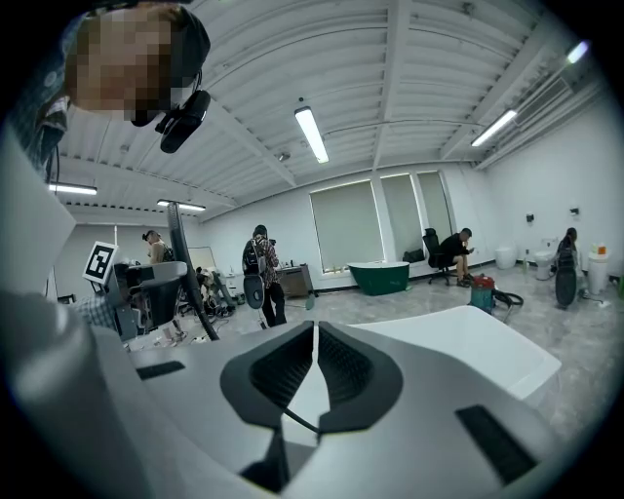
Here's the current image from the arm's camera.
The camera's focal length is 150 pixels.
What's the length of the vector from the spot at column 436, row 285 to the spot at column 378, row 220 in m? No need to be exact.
about 1.9 meters
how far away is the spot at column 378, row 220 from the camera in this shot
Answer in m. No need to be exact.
about 3.3 meters
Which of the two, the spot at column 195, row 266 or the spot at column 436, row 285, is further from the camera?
the spot at column 195, row 266
